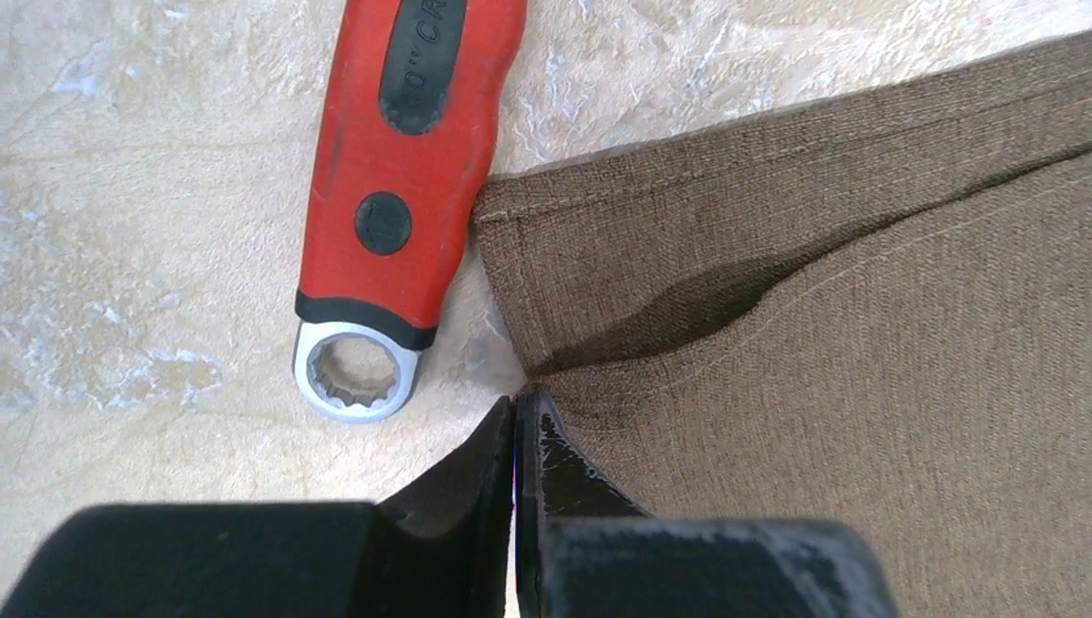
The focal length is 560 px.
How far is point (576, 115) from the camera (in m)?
0.128
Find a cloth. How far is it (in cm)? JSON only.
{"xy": [793, 282], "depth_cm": 14.5}
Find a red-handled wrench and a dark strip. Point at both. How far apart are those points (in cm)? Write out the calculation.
Red-handled wrench: at (426, 50), depth ≈ 10.6 cm
Dark strip: at (316, 309), depth ≈ 12.8 cm
Difference in the image plane ≈ 5.8 cm
Depth difference = 12.8 - 10.6 = 2.2 cm
Distance = sqrt(difference in the image plane^2 + depth difference^2) = sqrt(5.8^2 + 2.2^2) = 6.2 cm
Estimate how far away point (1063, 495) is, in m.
0.183
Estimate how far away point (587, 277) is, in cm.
14.3
